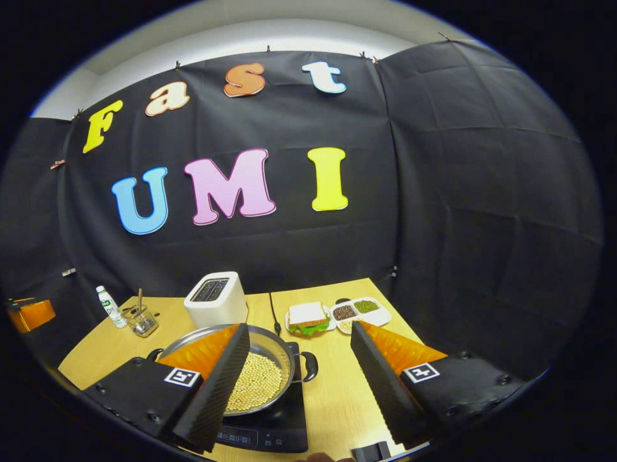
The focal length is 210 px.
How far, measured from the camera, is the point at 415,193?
0.850 metres

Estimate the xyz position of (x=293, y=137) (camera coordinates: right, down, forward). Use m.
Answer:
(-0.061, -0.467, 0.826)

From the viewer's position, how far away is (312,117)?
822 millimetres

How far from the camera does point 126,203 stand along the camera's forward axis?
691 mm

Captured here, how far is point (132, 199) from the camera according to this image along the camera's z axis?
699mm

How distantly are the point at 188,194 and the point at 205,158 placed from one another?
192 mm

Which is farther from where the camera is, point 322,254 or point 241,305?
point 322,254

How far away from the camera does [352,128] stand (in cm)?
86.7

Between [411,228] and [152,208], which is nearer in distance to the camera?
[152,208]

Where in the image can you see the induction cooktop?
(271, 433)

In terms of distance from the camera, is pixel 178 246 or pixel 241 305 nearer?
pixel 241 305

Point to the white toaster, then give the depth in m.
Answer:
[215, 298], 0.479 m

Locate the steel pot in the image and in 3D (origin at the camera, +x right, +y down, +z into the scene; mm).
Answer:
[245,376], at (-124, 335, 305)

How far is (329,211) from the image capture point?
92.1 cm

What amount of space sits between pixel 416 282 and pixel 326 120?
97.9 cm

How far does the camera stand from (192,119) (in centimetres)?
70.4

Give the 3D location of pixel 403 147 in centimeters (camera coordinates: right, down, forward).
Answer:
(46.1, -45.6, 85.0)

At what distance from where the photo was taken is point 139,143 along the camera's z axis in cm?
65.2

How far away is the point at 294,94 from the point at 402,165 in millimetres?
651

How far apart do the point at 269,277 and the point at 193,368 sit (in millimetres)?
874
